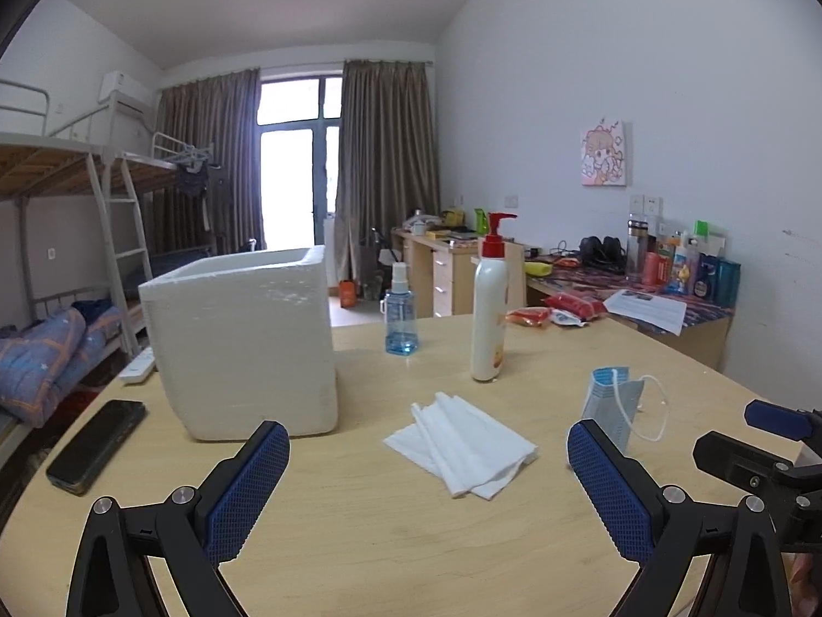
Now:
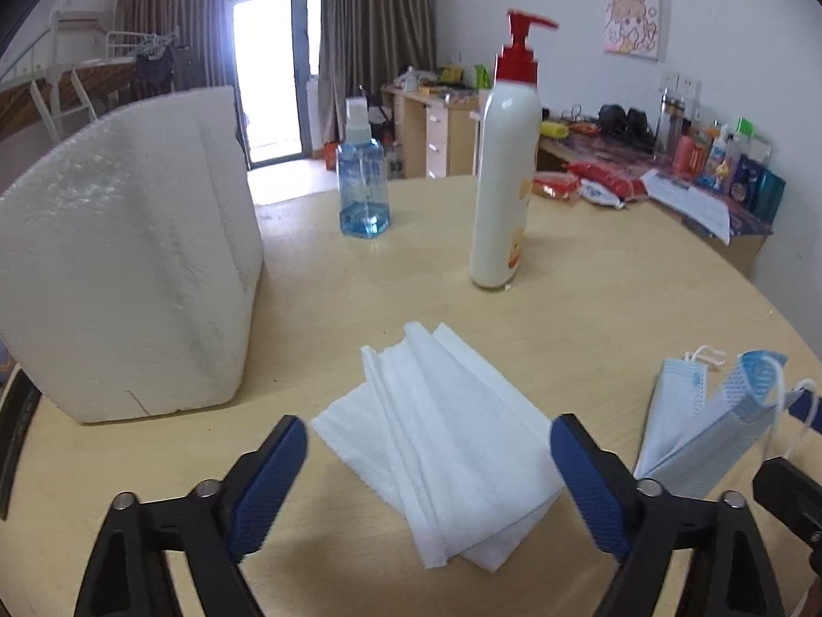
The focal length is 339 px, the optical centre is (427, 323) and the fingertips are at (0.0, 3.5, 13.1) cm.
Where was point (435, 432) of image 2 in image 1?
[455, 440]
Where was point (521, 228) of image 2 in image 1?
[500, 344]
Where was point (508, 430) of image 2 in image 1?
[495, 437]
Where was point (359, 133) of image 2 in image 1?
[401, 285]
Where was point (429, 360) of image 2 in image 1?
[450, 410]
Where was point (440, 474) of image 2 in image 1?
[459, 457]
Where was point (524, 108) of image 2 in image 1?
[498, 273]
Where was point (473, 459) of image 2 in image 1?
[477, 450]
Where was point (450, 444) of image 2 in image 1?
[464, 445]
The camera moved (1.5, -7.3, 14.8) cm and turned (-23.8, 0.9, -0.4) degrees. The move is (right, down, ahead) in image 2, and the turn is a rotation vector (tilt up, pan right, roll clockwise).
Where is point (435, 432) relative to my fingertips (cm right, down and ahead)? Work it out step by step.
Same point in image 1: (455, 440)
Lens distortion: small
With the camera's turn undone = (455, 440) rotated by (23.8, -0.9, 0.4) degrees = (448, 295)
Disparity in y = 295 - 432 = -137 px
Pixels from centre = 295 - 323 = -28 px
Depth = (focal length · move down - pixels from centre · move ahead) / disparity = (339 · (-7.3) - (-28) · 14.8) / (-137) = (-2474.7 - (-414.4)) / (-137) = -2060.3 / (-137) = 15.0 cm
Right of the camera ≈ 0.4 cm
Down from the camera ≈ 5.0 cm
Offset = (right, down, depth) - fingertips = (0.4, 5.0, 15.0) - (0.0, 3.5, 13.1) = (0.4, 1.5, 1.9) cm
Between the fingers? no
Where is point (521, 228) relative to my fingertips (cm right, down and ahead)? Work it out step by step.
Same point in image 1: (500, 344)
Lens distortion: too large to triangulate
Depth ≈ 22.2 cm
Right of the camera ≈ 6.5 cm
Down from the camera ≈ -6.6 cm
Offset = (right, down, depth) - fingertips = (6.5, -6.6, 22.2) - (0.0, 3.5, 13.1) = (6.5, -10.1, 9.1) cm
Between the fingers? no
